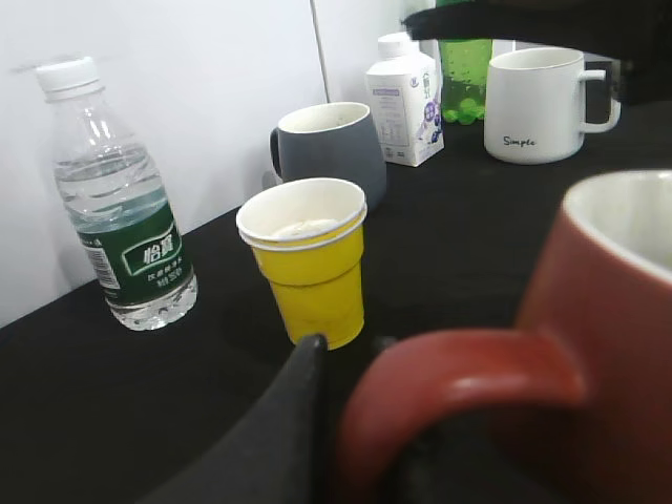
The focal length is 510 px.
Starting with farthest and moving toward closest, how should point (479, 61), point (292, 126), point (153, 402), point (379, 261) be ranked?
point (479, 61) → point (292, 126) → point (379, 261) → point (153, 402)

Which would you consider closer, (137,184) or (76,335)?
(137,184)

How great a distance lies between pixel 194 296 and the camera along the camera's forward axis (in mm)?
366

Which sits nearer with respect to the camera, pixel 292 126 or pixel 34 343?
pixel 34 343

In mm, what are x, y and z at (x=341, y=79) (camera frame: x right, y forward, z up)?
(6, 576, 173)

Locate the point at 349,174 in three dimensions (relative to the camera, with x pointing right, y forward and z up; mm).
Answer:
(11, 423, 49)

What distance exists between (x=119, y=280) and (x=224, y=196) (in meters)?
0.185

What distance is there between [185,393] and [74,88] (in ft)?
0.597

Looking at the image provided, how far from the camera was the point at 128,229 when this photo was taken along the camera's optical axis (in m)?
0.316

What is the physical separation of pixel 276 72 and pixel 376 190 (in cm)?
16.8

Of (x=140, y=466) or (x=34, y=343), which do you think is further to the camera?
(x=34, y=343)

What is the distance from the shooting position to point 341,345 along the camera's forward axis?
0.303m

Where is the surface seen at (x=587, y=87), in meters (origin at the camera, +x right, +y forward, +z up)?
(0.260, 0.539, 0.152)

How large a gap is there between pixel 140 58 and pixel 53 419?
0.276 m

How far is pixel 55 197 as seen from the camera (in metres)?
0.393

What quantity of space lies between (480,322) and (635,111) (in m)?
0.384

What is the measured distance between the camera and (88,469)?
0.831ft

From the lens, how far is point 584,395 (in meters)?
0.073

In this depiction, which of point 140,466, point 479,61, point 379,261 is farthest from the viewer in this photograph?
point 479,61

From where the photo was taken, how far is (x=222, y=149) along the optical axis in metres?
0.485

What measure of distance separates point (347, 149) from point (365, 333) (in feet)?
0.546

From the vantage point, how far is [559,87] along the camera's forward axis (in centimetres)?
45.4

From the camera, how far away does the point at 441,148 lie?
55.2 centimetres
